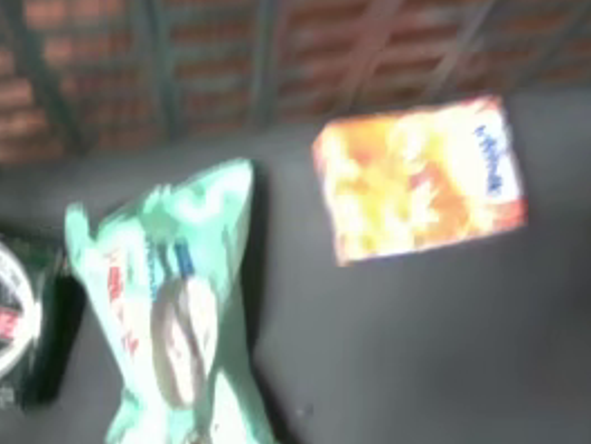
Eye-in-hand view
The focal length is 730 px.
estimated width of the red packet near <417, 173>:
5.4 cm
length (the red packet near <417, 173>):
7.5 cm
camera depth of the red packet near <417, 173>:
28.2 cm
